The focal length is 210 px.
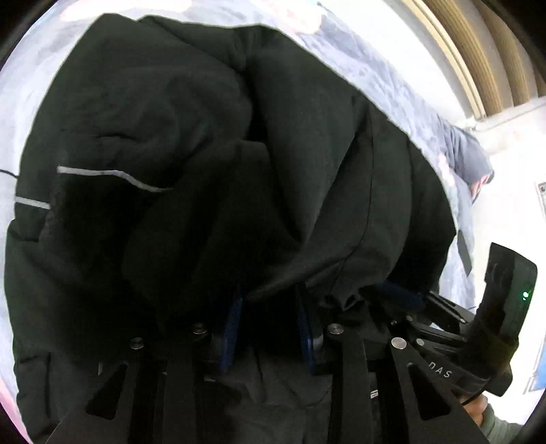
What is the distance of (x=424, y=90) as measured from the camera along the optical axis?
47.9 cm

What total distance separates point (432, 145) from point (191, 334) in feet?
2.340

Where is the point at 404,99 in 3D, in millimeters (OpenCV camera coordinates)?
(361, -357, 400)

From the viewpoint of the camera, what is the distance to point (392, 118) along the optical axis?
0.335m

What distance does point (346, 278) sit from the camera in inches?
4.86

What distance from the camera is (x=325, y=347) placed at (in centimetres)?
7.2

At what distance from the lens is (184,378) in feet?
0.165

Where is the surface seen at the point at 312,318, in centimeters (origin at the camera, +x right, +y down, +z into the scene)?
(1.8, 3.7, 8.5)

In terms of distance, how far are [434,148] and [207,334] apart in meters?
0.724

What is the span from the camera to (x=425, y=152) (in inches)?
16.31

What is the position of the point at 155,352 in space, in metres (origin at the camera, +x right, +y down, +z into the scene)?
(-0.045, 0.046, 0.062)

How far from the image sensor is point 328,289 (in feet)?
0.404

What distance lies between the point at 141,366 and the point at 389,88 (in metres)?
0.600

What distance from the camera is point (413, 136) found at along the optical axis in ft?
1.263

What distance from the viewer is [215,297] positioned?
0.320ft

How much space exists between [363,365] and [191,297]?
80 mm

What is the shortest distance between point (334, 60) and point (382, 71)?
0.196 meters
